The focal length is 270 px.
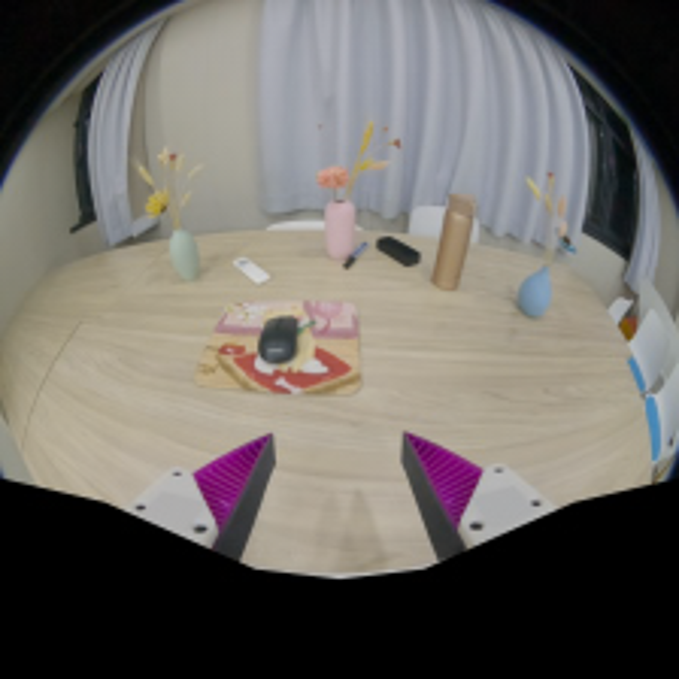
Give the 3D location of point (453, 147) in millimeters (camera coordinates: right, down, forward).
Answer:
(496, -840, 849)

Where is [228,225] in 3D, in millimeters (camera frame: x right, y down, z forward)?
(-574, -583, 1198)

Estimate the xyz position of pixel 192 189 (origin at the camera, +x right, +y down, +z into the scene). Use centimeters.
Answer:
(-75.5, -76.4, 103.7)

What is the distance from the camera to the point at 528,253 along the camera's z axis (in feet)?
3.792

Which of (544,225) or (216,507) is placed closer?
(216,507)

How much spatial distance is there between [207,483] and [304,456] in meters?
0.215

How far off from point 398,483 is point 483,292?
0.489 m

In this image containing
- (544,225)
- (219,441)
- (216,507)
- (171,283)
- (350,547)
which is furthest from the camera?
(544,225)

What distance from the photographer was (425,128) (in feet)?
2.516

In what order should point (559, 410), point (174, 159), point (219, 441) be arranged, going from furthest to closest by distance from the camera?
point (174, 159), point (559, 410), point (219, 441)

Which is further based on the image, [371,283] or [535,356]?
[371,283]

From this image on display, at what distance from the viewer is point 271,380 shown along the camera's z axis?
1.218 ft

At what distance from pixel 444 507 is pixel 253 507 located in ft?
0.269

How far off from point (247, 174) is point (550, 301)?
127.0 centimetres

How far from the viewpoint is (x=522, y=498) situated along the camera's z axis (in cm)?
6.6

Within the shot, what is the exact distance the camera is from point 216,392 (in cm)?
35.3

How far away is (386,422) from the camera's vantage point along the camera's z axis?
32.9 centimetres

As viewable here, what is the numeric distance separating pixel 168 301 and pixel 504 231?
1.368 metres

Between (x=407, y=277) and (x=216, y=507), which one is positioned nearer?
(x=216, y=507)

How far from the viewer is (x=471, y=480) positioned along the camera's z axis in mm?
94

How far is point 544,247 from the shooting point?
1105 millimetres

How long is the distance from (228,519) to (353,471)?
23.4 centimetres

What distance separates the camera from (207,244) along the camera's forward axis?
737 millimetres
